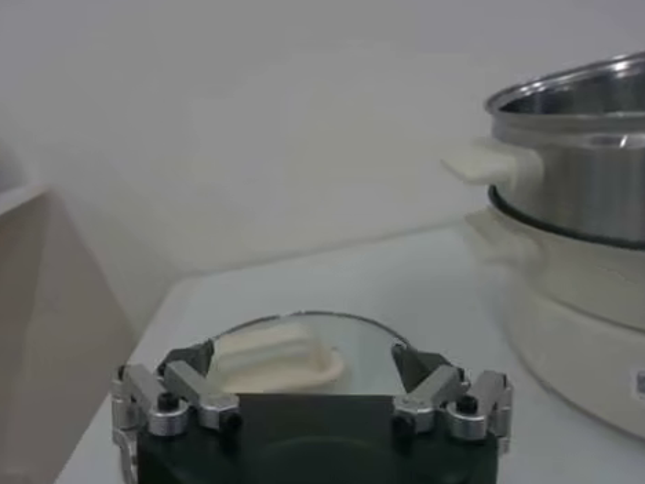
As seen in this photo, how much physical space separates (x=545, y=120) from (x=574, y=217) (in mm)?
60

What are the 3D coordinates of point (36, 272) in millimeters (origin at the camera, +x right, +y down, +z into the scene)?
(-491, 52, 737)

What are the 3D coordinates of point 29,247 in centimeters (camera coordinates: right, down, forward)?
(-49.3, 0.9, 72.1)

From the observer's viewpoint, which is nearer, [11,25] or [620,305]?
[620,305]

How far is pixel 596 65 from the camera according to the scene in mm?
424

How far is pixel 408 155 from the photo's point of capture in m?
0.670

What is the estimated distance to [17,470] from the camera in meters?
0.903

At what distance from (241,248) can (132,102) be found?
273 millimetres

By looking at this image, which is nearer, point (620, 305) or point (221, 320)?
point (620, 305)

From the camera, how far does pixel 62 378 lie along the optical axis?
816mm

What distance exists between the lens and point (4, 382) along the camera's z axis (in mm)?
820

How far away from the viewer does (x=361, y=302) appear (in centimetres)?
55.6

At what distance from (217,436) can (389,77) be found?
0.585 metres

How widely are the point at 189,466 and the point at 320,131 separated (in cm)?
58.1

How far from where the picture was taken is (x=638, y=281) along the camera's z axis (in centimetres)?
26.7

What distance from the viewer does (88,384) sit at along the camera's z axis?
32.35 inches

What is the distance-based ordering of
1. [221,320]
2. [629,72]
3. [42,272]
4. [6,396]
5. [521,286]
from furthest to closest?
[6,396], [42,272], [221,320], [629,72], [521,286]

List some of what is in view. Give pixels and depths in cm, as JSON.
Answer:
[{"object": "white handle", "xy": [272, 357], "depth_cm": 38.4}]
